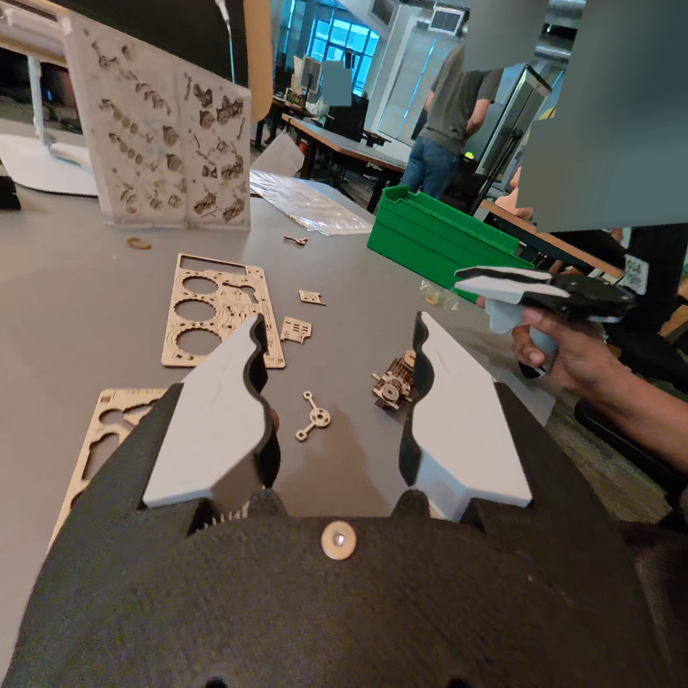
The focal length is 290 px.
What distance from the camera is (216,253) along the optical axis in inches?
13.63

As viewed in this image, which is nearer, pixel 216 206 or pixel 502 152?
pixel 216 206

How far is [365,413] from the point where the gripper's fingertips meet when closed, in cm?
11.6

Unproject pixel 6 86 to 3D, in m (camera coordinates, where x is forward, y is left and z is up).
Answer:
(1.424, 1.665, 1.272)

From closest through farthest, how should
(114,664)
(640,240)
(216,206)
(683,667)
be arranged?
1. (114,664)
2. (683,667)
3. (640,240)
4. (216,206)

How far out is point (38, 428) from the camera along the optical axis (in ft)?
0.50

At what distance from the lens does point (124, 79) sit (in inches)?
10.70

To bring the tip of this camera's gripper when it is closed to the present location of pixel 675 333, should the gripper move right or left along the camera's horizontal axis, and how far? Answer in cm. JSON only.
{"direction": "right", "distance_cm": 214.5}

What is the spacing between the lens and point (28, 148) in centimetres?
36.5

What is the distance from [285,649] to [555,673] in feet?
0.12

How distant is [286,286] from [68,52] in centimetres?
26.3

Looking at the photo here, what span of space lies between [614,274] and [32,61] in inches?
72.00

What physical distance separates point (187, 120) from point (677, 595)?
55.9cm

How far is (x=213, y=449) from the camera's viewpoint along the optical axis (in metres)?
0.07

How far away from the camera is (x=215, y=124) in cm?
34.9

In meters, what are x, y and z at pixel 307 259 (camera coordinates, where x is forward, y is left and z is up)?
(0.423, 0.054, 0.123)

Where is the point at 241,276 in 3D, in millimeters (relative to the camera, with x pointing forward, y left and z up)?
(322, 114, 75)

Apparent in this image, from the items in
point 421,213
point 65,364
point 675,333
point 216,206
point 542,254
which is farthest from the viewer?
point 675,333

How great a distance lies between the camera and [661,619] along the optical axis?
0.15 meters

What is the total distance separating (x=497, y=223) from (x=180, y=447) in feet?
6.55

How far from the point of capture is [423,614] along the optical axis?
42 millimetres

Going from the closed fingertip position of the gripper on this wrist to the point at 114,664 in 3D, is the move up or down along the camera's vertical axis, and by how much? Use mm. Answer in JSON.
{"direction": "down", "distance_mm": 57}

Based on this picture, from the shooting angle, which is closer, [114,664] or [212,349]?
[114,664]

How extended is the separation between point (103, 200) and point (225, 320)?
0.19m

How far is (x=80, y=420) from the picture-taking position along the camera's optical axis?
6.40 inches

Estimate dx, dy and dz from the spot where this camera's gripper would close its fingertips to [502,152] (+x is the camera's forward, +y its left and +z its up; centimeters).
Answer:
(97.0, -61.8, 73.1)

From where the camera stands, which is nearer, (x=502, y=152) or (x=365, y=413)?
(x=365, y=413)
